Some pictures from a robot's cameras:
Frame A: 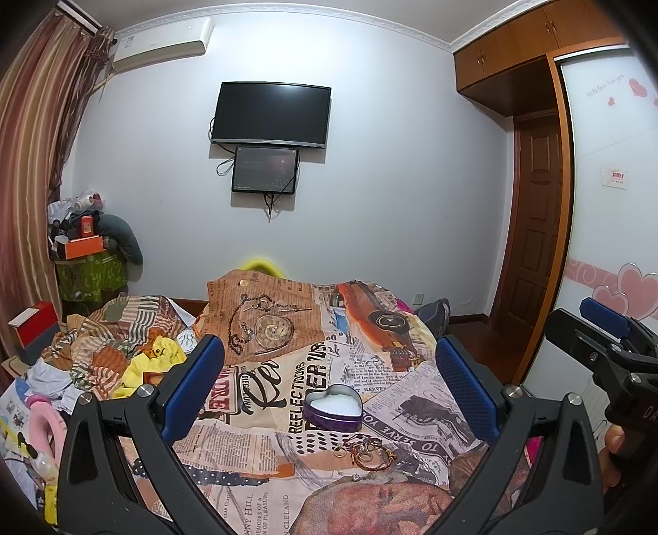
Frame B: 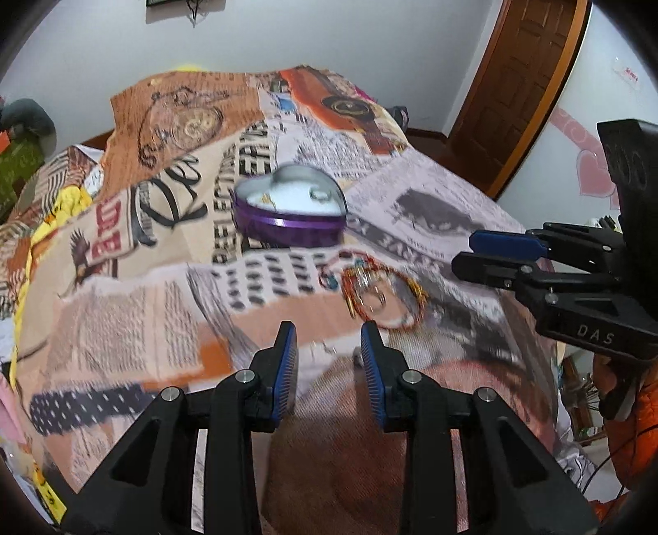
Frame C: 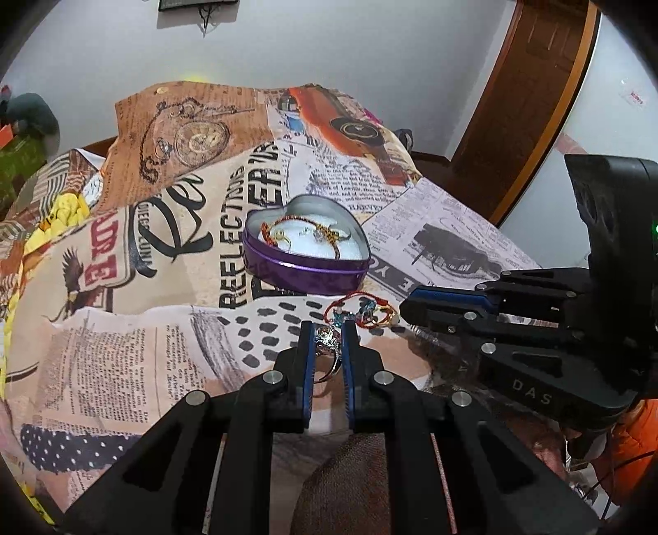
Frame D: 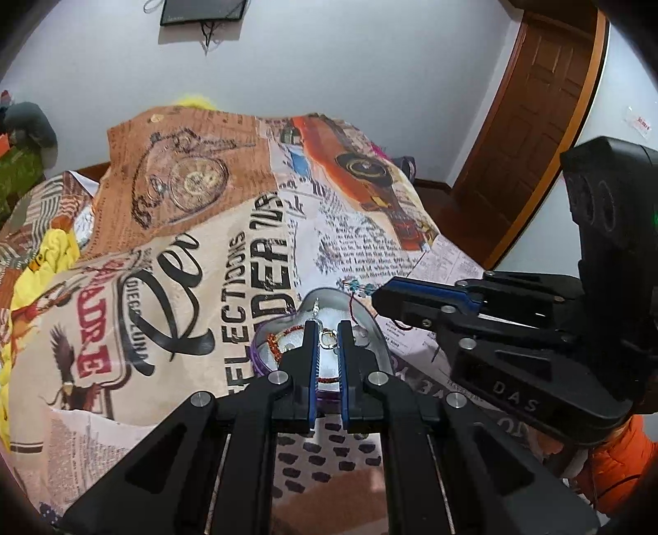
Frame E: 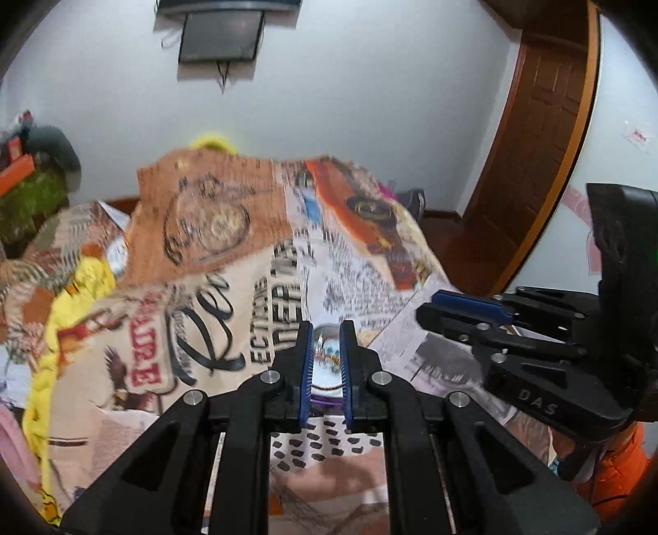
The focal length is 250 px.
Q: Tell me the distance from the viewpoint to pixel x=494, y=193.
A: 1.71 meters.
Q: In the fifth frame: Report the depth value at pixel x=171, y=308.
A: 0.28 meters.
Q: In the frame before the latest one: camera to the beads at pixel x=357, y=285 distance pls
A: 0.27 meters.
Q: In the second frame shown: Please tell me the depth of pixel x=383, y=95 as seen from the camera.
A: 1.49 meters.
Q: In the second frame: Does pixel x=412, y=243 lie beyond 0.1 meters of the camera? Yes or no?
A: Yes.
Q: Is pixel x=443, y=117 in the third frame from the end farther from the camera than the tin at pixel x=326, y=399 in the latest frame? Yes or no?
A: Yes.
